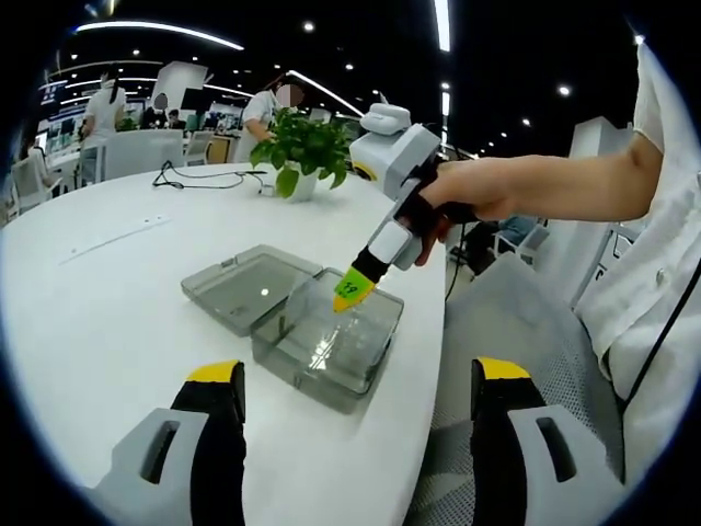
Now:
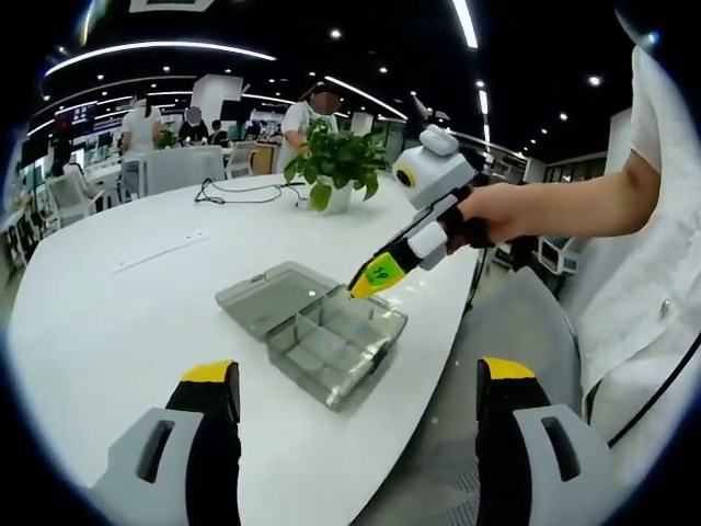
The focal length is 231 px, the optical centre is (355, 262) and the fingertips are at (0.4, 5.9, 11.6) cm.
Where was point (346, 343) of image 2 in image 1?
[339, 333]
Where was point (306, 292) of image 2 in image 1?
[285, 277]
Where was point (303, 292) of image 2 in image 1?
[282, 277]
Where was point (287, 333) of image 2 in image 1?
[272, 324]
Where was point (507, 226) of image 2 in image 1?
[496, 208]
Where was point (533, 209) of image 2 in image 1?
[525, 189]
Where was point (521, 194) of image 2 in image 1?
[511, 168]
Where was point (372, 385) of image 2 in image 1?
[377, 379]
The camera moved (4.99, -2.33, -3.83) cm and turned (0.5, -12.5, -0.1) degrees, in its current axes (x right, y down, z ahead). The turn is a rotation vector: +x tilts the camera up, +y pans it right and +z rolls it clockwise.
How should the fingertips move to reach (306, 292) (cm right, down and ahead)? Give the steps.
In image 1: (285, 277)
Lens distortion: small
Corrected for the turn = (285, 277) rotated by (-0.5, 12.5, 0.1) degrees = (337, 278)
Shift in x = 337 - 306 = 31 px
Pixels from centre = 337 - 355 = -18 px
Depth = (focal length × move right - pixels from centre × move ahead) / shift = (231 × 4.99 - (-18) × (-3.83)) / 31 = (1152.69 - 68.94) / 31 = 1083.75 / 31 = 35.0 cm
Right of the camera = (x - centre x) × depth / focal length = (306 - 355) × 35.0 / 231 = -7.4 cm
Down from the camera = (y - centre y) × depth / focal length = (292 - 262) × 35.0 / 231 = 4.5 cm
From the fingertips = (right, down, depth) - fingertips = (-7.4, 4.5, 35.0) - (0.4, 5.9, 11.6) = (-7.8, -1.4, 23.4) cm
Is that point where the fingertips would close? no
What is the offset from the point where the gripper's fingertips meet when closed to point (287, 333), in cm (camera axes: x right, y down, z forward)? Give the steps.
In image 1: (272, 324)
Lens distortion: small
Corrected for the turn = (272, 324) rotated by (-0.5, 12.5, 0.1) degrees = (325, 323)
Shift in x = 325 - 287 = 38 px
Pixels from centre = 325 - 355 = -30 px
Depth = (focal length × move right - pixels from centre × move ahead) / shift = (231 × 4.99 - (-30) × (-3.83)) / 38 = (1152.69 - 114.9) / 38 = 1037.79 / 38 = 27.3 cm
Right of the camera ≈ -8.6 cm
Down from the camera ≈ 9.0 cm
From the fingertips = (right, down, depth) - fingertips = (-8.6, 9.0, 27.3) - (0.4, 5.9, 11.6) = (-9.0, 3.1, 15.7) cm
Is that point where the fingertips would close? no
